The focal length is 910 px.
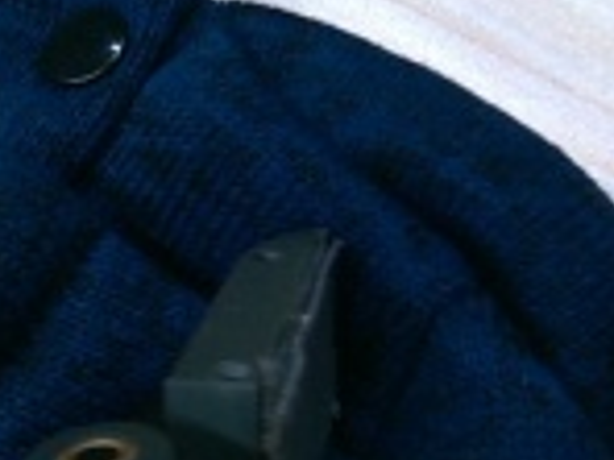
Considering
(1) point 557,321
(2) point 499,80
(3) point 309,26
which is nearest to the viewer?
(1) point 557,321

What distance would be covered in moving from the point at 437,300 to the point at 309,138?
2.3cm

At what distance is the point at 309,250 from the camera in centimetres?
8.8

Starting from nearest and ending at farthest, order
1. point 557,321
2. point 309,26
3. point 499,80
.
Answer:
point 557,321, point 309,26, point 499,80

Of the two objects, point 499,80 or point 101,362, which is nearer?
point 101,362

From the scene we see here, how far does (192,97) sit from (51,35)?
0.018 metres

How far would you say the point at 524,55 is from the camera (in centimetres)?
14.0

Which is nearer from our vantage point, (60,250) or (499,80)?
(60,250)

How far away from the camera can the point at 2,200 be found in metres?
0.096

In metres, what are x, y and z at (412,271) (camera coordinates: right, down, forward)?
(0.010, 0.004, 0.087)

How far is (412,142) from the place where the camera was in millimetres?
94

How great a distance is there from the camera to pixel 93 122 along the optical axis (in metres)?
0.099

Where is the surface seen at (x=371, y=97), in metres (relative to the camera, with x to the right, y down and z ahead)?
(0.007, -0.014, 0.098)

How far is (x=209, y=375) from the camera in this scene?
6.9 centimetres

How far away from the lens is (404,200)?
9.2 centimetres

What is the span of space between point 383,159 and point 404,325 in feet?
0.060

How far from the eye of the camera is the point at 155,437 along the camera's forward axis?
6.8 cm

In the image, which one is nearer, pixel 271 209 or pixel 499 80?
pixel 271 209

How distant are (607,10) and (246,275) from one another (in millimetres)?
88

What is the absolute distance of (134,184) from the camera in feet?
0.321

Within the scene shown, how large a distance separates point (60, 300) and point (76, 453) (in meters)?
0.030

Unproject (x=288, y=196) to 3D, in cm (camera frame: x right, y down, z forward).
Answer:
(-0.2, -0.3, 9.3)

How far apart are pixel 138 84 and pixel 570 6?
77 millimetres
